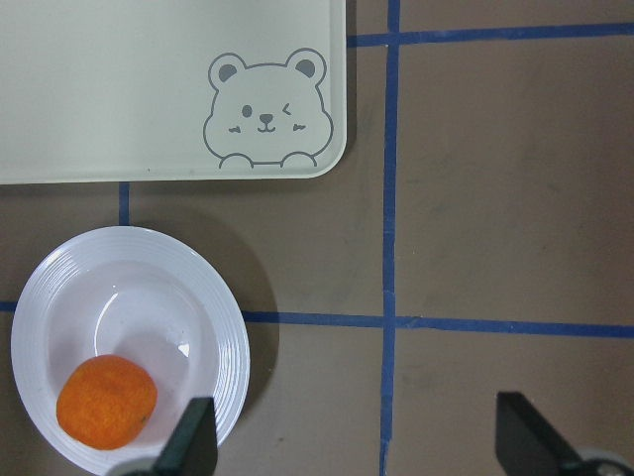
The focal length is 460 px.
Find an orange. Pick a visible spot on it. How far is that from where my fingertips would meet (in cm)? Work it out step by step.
Where the fingertips would meet: pixel (352, 404), depth ≈ 16.0 cm
Orange: pixel (106, 401), depth ≈ 36.7 cm
Ahead = object depth − fingertip depth = 36.7 − 16.0 = 20.7 cm
Right of the fingertips ≈ -18.1 cm
Down from the fingertips ≈ 7.2 cm
Total distance = √(ahead² + right² + down²) = √(20.7² + (-18.1)² + 7.2²) = 28.4 cm
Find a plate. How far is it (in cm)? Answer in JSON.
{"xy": [126, 292], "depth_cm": 41.7}
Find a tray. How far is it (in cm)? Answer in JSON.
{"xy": [122, 89], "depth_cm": 41.7}
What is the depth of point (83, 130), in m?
0.424
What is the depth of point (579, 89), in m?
0.362
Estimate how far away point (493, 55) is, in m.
0.371
